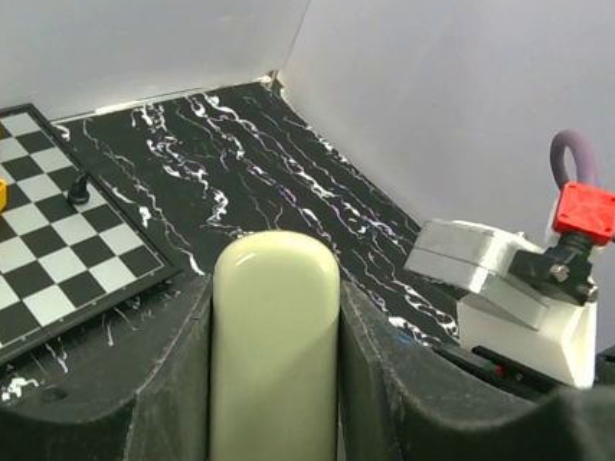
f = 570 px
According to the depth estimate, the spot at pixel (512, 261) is 19.4 centimetres from the camera.
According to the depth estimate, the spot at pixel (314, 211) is 79.1 centimetres from the camera.
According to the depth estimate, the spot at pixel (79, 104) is 75.9 centimetres from the camera.
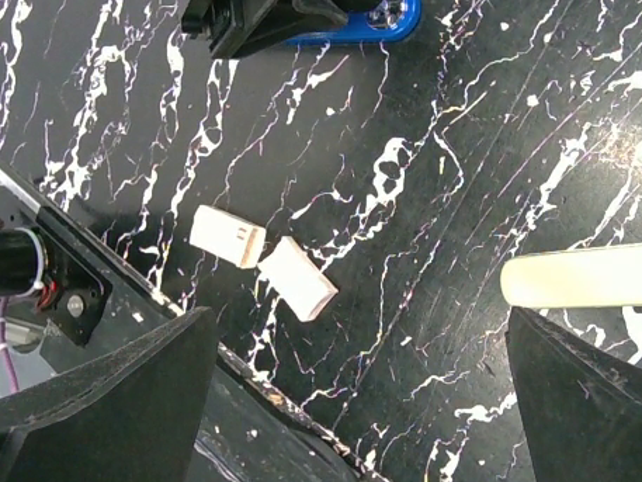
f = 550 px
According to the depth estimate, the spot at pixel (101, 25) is 50.6 centimetres from the camera.
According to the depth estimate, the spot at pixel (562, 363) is 10.5 centimetres from the camera.
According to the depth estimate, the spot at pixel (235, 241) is 40.3 centimetres from the camera.
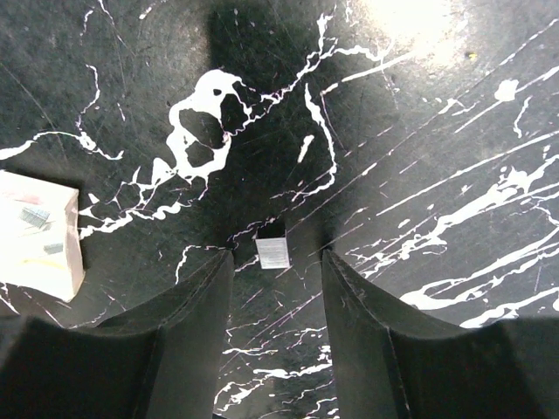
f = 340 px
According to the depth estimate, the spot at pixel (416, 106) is 10.9 centimetres from the camera.
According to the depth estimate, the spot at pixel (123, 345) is 4.7 centimetres from the camera.
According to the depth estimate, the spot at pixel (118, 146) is 12.2 centimetres from the camera.
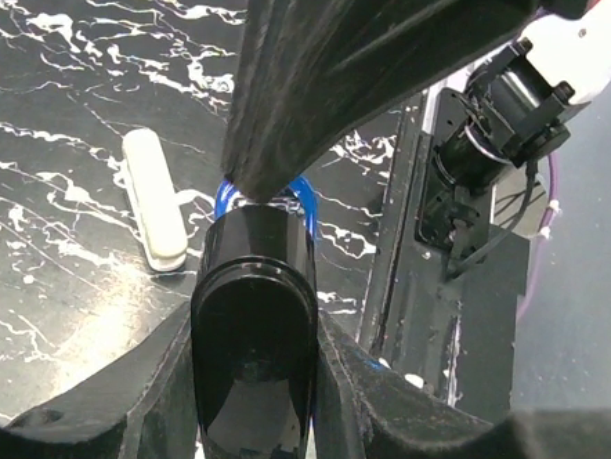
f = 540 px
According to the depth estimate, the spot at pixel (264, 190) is 13.1 centimetres from the camera.
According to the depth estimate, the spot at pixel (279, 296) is 10.9 centimetres from the camera.
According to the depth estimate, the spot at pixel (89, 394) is 8.1 centimetres from the camera.
